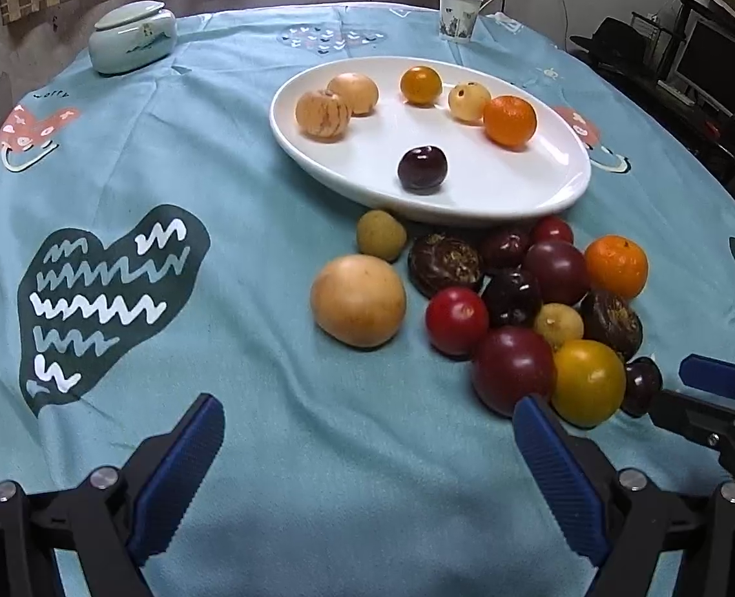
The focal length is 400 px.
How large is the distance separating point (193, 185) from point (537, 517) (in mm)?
285

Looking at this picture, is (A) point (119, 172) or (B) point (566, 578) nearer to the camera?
(B) point (566, 578)

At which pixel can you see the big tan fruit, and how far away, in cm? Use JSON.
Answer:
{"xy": [358, 301], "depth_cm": 17.3}

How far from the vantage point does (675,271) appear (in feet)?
0.801

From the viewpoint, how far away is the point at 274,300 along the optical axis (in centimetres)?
20.0

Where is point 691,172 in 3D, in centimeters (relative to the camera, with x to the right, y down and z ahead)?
(39.6, -15.1, 34.6)

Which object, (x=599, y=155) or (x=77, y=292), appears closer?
(x=77, y=292)

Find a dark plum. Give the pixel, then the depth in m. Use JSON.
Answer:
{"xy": [421, 170], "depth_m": 0.240}

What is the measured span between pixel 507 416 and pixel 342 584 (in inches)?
4.04

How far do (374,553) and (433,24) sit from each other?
740mm

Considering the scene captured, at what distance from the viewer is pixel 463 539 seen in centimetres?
13.3

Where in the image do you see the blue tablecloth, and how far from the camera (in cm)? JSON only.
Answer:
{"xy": [174, 330], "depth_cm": 18.4}

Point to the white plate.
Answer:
(562, 181)

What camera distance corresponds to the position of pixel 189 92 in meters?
0.354

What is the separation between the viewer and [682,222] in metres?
0.286

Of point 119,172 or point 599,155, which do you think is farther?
point 599,155

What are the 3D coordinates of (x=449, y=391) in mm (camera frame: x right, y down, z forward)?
(38, 43, 176)

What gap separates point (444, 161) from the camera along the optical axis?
24.3 centimetres

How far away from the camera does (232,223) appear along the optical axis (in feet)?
0.766

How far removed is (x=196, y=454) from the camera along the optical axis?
0.296 ft

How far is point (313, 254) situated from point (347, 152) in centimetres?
10.5
